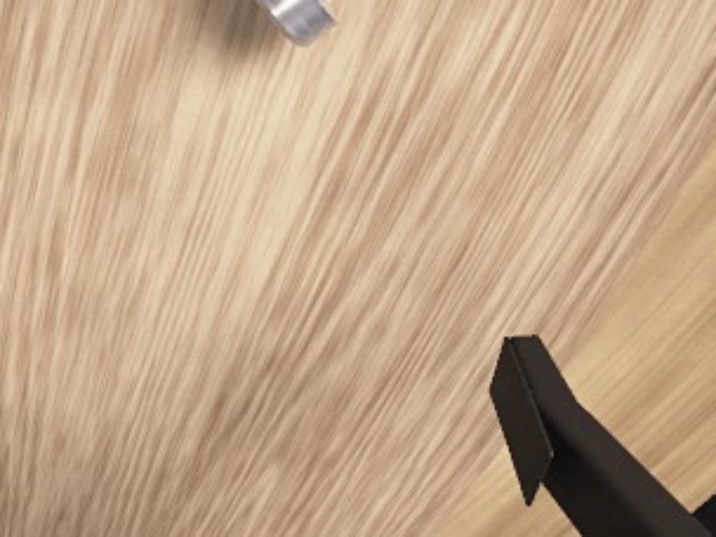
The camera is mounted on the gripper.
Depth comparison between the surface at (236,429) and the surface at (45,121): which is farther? The surface at (236,429).
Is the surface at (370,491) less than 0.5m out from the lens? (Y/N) Y.
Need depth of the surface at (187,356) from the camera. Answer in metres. 0.187m.
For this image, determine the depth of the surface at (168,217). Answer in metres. 0.162m.
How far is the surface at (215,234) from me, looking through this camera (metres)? 0.167m.
